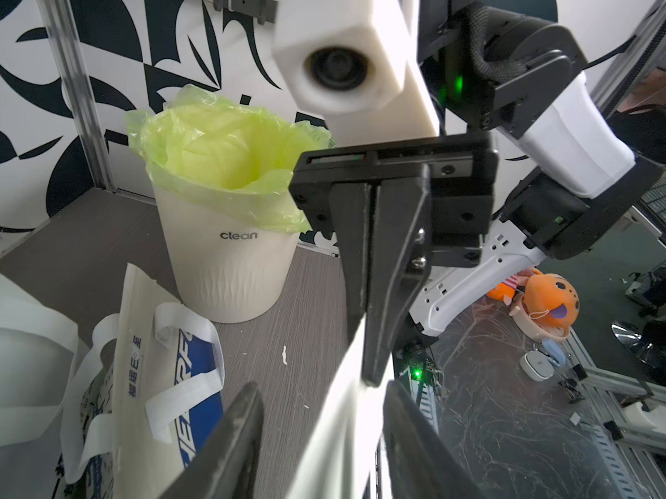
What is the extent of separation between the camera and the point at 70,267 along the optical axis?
0.509 metres

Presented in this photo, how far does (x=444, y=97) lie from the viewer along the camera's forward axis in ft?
0.680

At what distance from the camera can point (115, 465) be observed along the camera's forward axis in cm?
17.2

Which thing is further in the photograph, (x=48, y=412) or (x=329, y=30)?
(x=48, y=412)

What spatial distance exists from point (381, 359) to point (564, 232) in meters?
0.346

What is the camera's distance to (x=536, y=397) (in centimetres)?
60.9

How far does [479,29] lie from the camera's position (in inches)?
6.59

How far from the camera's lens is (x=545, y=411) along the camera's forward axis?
59.3 centimetres

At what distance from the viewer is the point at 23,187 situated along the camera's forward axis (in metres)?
0.519

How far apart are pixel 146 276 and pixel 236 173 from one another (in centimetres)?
32.8

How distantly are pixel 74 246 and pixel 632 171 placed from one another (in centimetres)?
87.0

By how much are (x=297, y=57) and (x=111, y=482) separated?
242 millimetres

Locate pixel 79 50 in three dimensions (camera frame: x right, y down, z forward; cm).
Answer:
(-51.8, -37.9, 52.6)

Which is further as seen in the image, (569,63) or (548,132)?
(548,132)

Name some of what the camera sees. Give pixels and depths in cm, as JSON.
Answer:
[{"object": "receipt", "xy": [341, 427], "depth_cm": 9.8}]

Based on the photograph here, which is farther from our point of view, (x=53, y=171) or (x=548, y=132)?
(x=53, y=171)

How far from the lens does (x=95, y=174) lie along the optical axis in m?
0.674

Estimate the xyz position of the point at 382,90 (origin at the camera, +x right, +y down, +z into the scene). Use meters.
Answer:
(0.015, -0.046, 0.086)
